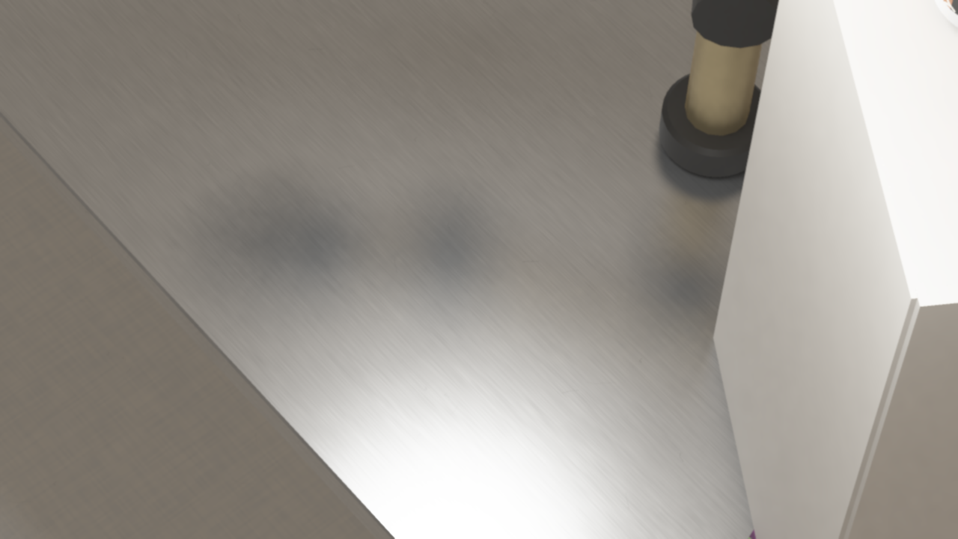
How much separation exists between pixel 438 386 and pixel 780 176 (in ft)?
1.239

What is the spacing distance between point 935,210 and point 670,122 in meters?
0.645

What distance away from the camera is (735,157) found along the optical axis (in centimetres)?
213.3

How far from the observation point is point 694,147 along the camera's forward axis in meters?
2.130

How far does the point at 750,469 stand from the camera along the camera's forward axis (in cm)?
197.8

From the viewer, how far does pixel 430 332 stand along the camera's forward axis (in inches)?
81.47

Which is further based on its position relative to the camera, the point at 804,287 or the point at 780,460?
the point at 780,460

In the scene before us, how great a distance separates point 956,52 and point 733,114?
1.807 feet

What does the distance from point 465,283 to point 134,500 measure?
1032 mm

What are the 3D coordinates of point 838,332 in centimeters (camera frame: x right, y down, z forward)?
(21.8, 3.8, 165.7)

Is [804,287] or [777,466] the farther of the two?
[777,466]

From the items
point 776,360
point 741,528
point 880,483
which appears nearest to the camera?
point 880,483

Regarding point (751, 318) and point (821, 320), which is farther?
point (751, 318)

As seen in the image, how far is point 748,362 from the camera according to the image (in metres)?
1.946

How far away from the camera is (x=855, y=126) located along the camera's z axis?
61.58 inches

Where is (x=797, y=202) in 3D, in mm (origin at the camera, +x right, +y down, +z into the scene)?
(203, -43, 1736)

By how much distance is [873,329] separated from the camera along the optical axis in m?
1.570

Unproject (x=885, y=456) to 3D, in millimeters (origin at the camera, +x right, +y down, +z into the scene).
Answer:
(241, 110, 1615)

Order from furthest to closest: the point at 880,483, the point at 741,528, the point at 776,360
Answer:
1. the point at 741,528
2. the point at 776,360
3. the point at 880,483

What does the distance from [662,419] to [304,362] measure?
0.271 m

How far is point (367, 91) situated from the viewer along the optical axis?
2192 millimetres

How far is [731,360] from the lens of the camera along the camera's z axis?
79.12 inches

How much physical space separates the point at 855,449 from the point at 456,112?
2.088ft
